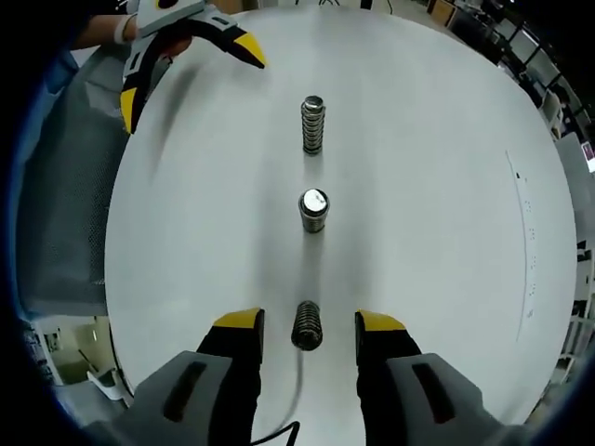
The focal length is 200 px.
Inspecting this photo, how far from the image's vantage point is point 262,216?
0.15 metres

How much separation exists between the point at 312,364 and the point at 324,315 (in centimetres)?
4.5

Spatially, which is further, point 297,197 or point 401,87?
point 401,87

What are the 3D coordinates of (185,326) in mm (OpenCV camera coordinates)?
(-107, 89, 136)

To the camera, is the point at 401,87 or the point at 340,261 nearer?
the point at 340,261

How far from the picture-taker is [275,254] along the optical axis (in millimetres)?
146

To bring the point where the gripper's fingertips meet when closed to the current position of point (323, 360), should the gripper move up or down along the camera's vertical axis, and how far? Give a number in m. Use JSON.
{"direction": "down", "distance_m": 0.044}

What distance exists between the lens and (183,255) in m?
0.15

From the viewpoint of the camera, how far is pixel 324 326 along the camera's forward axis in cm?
13.5

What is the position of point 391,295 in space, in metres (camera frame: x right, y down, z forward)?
(0.068, 0.054, 0.138)

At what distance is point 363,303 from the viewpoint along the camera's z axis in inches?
5.42

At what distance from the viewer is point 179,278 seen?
0.471 ft

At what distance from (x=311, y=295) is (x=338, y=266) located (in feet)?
0.10

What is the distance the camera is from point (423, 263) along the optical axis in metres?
0.14

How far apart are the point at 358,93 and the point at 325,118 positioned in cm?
5.7

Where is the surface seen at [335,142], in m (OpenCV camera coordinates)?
(0.026, -0.074, 0.161)

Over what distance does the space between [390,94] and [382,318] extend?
0.731ft

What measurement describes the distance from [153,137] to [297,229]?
0.703 ft

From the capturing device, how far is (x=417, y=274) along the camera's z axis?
0.14 meters

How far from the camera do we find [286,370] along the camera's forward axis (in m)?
0.13

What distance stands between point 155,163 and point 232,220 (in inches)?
4.99

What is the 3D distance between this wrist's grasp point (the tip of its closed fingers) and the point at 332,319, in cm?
2.1

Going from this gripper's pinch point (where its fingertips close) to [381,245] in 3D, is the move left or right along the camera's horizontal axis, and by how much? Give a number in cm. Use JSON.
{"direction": "right", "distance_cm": 5.5}

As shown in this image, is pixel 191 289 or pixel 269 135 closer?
pixel 191 289

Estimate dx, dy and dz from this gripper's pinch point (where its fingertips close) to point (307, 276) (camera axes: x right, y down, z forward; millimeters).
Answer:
(-3, -25, 17)
